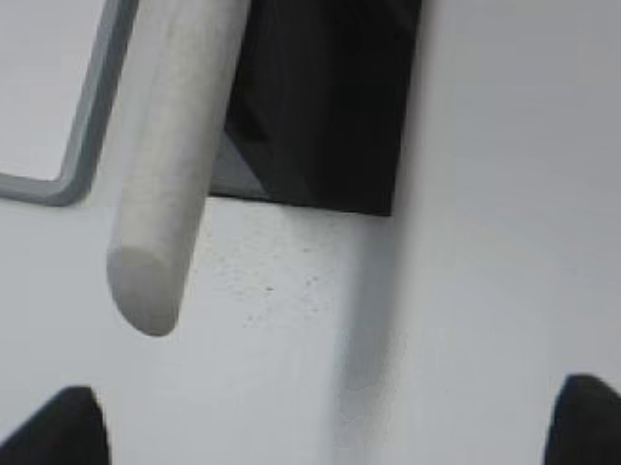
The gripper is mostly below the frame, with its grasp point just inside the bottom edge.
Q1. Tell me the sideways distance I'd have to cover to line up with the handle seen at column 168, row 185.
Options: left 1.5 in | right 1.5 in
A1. left 1.5 in

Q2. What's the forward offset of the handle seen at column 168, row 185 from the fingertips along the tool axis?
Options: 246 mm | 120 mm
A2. 120 mm

